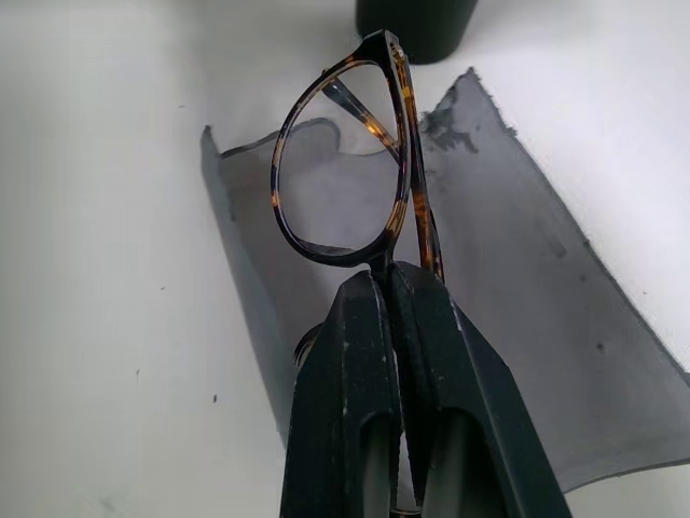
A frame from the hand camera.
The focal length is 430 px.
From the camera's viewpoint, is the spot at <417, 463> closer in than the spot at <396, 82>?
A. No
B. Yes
B
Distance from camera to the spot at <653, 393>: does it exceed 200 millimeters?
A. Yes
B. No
B
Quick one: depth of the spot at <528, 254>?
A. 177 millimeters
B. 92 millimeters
A
